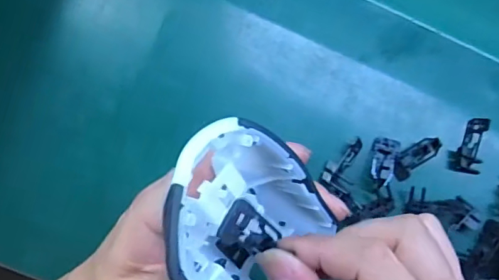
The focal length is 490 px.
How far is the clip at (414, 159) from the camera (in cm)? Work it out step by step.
Endpoints: (393, 175), (438, 138)
Actual span: about 4.7 cm
Apparent span = sqrt((438 - 393)^2 + (175 - 138)^2) = 58 px
Distance = focal length * actual span / apparent span = 490 * 4.7 / 58 = 39.7 cm
